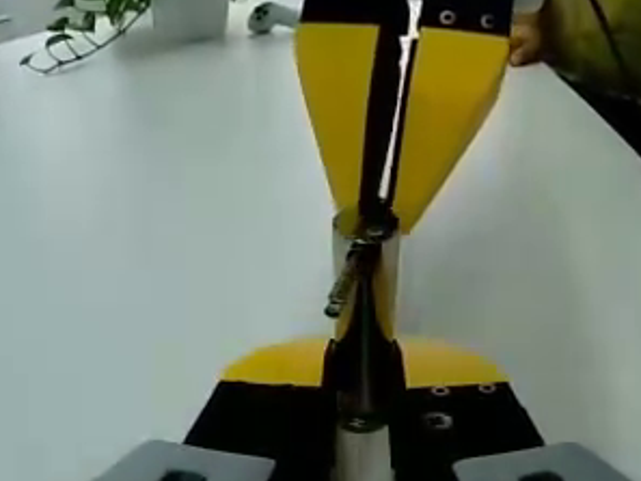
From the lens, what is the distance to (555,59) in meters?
0.55

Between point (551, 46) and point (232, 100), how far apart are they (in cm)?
46.0

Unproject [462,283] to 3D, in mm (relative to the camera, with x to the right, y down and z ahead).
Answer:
(54, 18, 169)

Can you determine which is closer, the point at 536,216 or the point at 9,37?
the point at 536,216

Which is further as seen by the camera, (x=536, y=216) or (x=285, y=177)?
(x=285, y=177)

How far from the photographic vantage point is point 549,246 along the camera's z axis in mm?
185

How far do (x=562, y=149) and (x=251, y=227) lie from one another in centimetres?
21.7

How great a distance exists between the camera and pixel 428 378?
0.09 metres

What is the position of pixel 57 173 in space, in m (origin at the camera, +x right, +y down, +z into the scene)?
(-0.167, -0.033, 0.252)

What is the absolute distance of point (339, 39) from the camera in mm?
95

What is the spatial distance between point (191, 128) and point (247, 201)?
12.6 cm

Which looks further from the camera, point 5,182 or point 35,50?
point 35,50

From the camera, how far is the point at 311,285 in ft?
0.56

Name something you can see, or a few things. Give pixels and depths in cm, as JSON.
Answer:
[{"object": "metal pin", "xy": [361, 313], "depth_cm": 9.7}]

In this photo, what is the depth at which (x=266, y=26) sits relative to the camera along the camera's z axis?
2.420 ft

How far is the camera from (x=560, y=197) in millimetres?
222

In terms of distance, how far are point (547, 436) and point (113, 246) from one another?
0.18 metres

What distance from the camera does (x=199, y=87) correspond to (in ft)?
1.39
